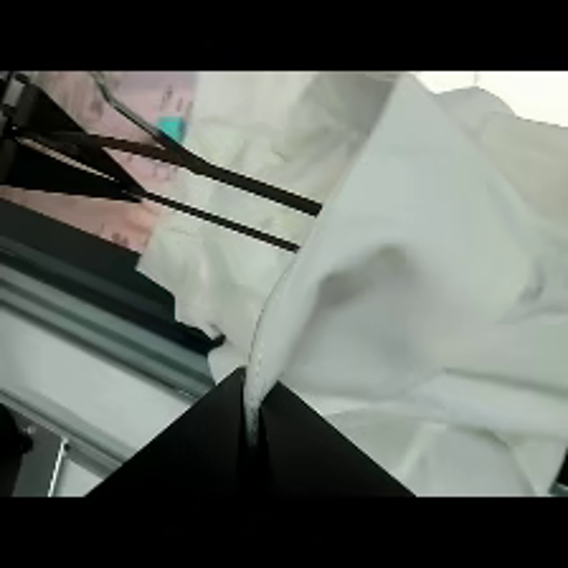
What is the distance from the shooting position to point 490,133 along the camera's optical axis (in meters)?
0.384

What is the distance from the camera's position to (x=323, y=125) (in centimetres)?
43.5

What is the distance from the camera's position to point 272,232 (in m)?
0.458

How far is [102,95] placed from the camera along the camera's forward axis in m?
0.524

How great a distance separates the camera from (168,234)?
497 mm

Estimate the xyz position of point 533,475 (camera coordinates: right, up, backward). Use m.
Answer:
(0.195, -0.109, -0.396)

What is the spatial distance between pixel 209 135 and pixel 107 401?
0.261 m

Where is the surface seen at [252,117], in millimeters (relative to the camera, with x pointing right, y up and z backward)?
(5, 157, -463)

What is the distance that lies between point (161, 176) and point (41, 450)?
291mm

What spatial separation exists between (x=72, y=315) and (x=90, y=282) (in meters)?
0.039

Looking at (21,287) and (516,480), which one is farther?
(21,287)

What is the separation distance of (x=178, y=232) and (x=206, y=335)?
0.302 ft

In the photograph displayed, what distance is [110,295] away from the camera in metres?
0.543

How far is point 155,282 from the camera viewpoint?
0.520 m

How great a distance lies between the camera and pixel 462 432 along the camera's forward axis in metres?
0.409

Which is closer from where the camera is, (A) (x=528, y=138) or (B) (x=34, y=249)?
(A) (x=528, y=138)

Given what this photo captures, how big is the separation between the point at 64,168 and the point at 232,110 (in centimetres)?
15.6

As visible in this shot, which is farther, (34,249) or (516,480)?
(34,249)

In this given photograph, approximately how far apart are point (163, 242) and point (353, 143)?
0.585 feet

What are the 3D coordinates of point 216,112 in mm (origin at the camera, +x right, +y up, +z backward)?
(-24, 165, -474)

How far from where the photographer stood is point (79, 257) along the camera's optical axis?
0.555 meters
